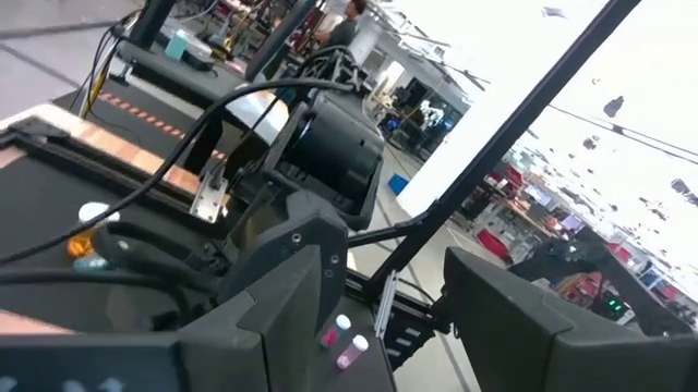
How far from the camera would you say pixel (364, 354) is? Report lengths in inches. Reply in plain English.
From the lens, pixel (364, 354) is about 27 in away.

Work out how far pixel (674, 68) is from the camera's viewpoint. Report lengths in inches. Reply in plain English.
Looking through the camera, pixel (674, 68) is about 132 in away.

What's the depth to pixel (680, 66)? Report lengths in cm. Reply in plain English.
From the viewpoint of this photo, pixel (680, 66) is 331 cm away.

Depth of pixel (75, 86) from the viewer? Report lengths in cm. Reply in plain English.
The depth of pixel (75, 86) is 239 cm.

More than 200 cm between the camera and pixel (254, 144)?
No.

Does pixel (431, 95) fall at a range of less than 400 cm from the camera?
No.

